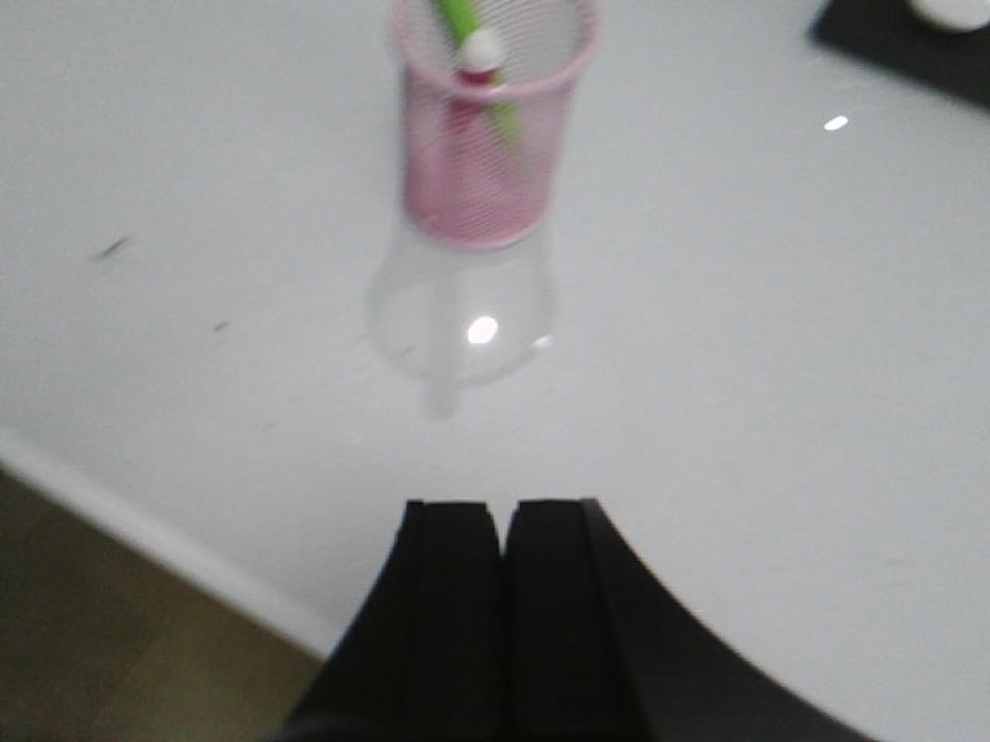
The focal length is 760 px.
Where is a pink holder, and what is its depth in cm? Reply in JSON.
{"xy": [483, 139], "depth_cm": 32.6}
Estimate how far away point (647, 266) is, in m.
0.39
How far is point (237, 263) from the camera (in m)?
0.38
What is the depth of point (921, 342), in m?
0.38
